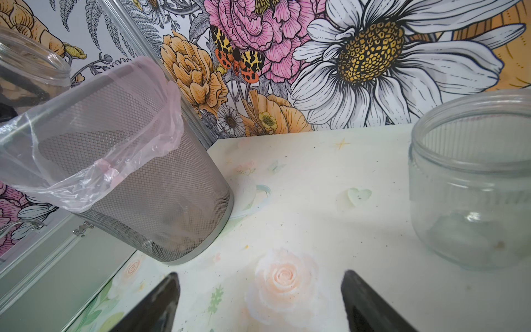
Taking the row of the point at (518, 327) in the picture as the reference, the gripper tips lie above it.
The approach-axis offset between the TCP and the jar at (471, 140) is 8.3 cm.
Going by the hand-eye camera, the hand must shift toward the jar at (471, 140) up.
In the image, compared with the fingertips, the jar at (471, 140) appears higher.
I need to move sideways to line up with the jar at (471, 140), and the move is 16.7 cm right.
